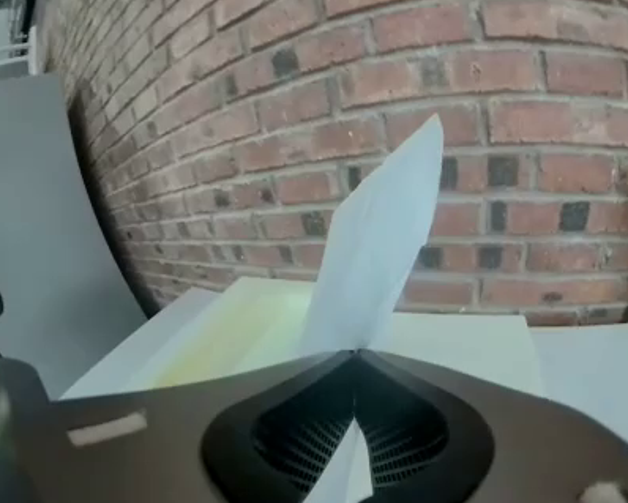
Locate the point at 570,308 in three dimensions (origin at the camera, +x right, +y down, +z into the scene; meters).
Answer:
(0.389, 0.097, 0.236)

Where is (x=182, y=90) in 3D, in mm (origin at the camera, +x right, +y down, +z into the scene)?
(-252, -285, 369)

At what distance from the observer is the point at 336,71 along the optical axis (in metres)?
0.250

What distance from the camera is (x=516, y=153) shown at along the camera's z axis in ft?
0.652

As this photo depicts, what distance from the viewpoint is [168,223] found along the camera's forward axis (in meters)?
0.578

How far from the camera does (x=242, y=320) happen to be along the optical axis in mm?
404

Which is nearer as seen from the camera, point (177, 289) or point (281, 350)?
point (281, 350)

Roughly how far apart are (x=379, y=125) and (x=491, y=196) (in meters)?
0.166

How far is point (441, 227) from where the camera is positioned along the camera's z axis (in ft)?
0.937

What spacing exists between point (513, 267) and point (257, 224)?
16.54 inches

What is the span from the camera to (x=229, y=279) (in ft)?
1.836

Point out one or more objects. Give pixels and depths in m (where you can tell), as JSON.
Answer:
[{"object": "folder", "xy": [237, 325], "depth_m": 0.396}, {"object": "sheet", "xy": [377, 240]}]

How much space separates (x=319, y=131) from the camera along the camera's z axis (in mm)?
299

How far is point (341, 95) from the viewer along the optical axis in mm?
262

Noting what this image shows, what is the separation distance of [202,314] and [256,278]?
128mm

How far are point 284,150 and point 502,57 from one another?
304 millimetres

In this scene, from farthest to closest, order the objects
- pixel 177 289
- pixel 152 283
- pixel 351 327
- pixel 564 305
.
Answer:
pixel 152 283 > pixel 177 289 > pixel 564 305 > pixel 351 327
